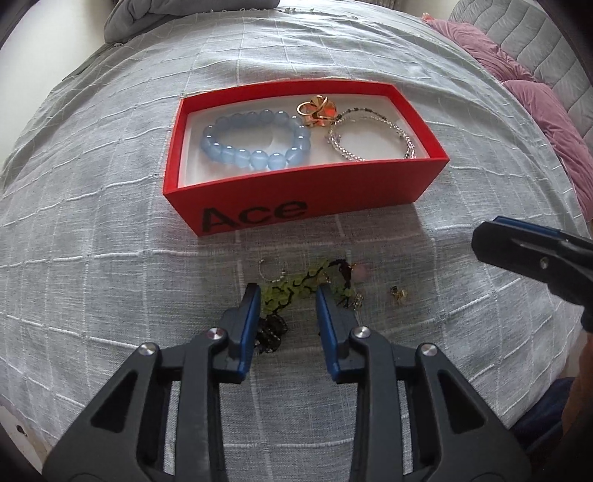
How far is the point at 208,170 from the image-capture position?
0.130 meters

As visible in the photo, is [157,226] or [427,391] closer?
[427,391]

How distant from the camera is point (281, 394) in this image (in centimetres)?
11.6

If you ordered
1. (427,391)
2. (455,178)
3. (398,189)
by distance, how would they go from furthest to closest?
(455,178) > (398,189) > (427,391)

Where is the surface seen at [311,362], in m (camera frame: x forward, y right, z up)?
(0.125, 0.015, -0.080)

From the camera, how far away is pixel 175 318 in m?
0.131

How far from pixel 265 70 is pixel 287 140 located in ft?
0.566

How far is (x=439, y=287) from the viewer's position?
0.144 metres

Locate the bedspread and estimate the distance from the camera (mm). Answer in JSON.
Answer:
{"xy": [111, 223], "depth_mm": 155}

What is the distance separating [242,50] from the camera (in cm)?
27.7

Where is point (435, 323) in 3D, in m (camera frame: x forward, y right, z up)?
(0.134, 0.110, -0.067)

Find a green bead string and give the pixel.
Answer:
(293, 287)

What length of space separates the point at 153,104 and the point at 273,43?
23.2 centimetres

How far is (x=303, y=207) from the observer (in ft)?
0.478

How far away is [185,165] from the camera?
0.130m

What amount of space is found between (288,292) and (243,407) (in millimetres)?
83

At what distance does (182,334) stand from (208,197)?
0.090 metres

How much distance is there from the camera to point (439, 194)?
0.581 ft

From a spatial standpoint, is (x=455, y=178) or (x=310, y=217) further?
(x=455, y=178)
